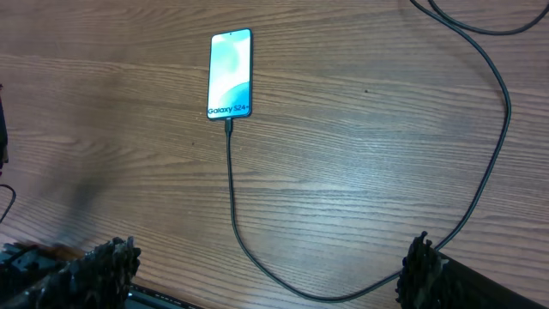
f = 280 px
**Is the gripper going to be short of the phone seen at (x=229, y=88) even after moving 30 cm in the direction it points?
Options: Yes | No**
Yes

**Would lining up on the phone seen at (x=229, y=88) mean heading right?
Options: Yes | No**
No

